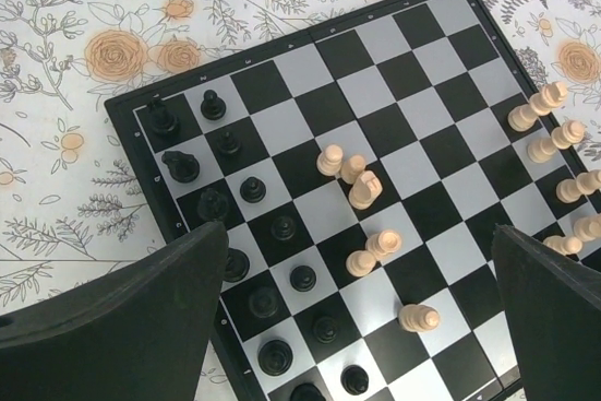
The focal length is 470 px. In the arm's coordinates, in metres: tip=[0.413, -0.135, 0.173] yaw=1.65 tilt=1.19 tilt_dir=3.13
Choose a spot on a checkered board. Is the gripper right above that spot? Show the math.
Checkered board: at (396, 83)
Going straight down, the gripper lands at: (315, 277)
Offset right in the image ≈ 0.053 m
Offset up in the image ≈ 0.136 m
Image right, in the arm's axes = (cos(yaw), sin(yaw)) = (cos(1.65), sin(1.65)) = (-0.079, 0.997)
Image up, in the arm's axes = (-sin(yaw), cos(yaw)) = (-0.997, -0.079)
Move = offset right × image right + offset up × image up = 0.053 × (-0.079, 0.997) + 0.136 × (-0.997, -0.079) = (-0.140, 0.042) m
Goal = tip + move = (0.413, -0.135) + (-0.140, 0.042) = (0.273, -0.093) m
Distance to move = √((-0.140)² + 0.042²) = 0.146 m
Lined up (within 0.02 m)? 0.146 ≥ 0.02, so no
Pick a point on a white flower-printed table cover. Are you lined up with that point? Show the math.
White flower-printed table cover: at (72, 2)
Going straight down, the gripper lands at: (315, 277)
Offset right in the image ≈ -0.172 m
Offset up in the image ≈ 0.183 m
Image right, in the arm's axes = (cos(yaw), sin(yaw)) = (cos(1.65), sin(1.65)) = (-0.079, 0.997)
Image up, in the arm's axes = (-sin(yaw), cos(yaw)) = (-0.997, -0.079)
Move = offset right × image right + offset up × image up = -0.172 × (-0.079, 0.997) + 0.183 × (-0.997, -0.079) = (-0.169, -0.186) m
Goal = tip + move = (0.413, -0.135) + (-0.169, -0.186) = (0.244, -0.321) m
Distance to move = √((-0.169)² + (-0.186)²) = 0.251 m
Lined up (within 0.02 m)? 0.251 ≥ 0.02, so no
